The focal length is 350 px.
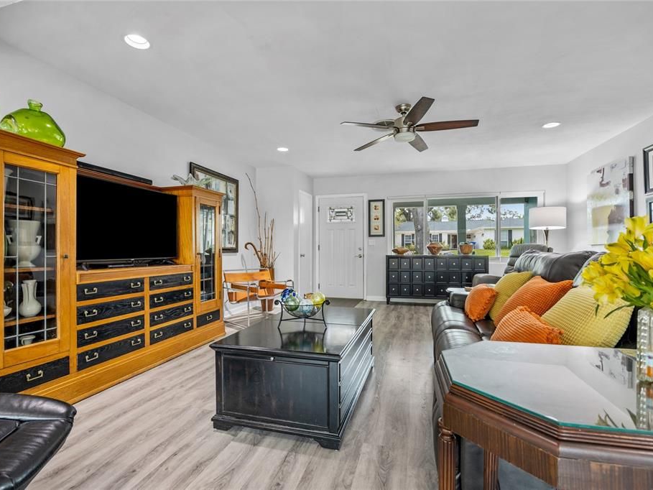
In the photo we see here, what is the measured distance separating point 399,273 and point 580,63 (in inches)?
164

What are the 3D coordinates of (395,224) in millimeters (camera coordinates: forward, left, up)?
(6802, -1338, 398)

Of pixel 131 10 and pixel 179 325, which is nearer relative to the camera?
pixel 131 10

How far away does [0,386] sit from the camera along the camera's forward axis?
1.93 meters

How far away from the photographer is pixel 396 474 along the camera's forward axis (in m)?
1.59

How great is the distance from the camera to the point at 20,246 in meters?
2.07

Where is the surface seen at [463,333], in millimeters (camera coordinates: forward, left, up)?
(2174, -850, -551)

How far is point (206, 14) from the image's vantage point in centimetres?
207

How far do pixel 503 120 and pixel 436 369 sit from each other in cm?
366

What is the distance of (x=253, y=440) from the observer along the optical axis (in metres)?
1.87

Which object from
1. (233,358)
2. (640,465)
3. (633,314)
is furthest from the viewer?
(233,358)

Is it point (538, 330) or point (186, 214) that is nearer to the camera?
point (538, 330)

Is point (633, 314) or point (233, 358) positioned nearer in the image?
point (633, 314)

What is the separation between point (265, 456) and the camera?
5.68 feet

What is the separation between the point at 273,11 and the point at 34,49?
1.80 m

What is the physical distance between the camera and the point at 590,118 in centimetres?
383

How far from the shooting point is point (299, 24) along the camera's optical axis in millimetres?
2164

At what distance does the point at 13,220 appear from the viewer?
6.64ft

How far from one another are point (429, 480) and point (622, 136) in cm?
484

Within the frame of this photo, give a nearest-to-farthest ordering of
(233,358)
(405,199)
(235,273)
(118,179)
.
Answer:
(233,358) < (118,179) < (235,273) < (405,199)

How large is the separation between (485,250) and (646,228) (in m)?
5.88

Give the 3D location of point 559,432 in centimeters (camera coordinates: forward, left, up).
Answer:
(62, -41, -33)

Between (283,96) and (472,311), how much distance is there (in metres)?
2.47
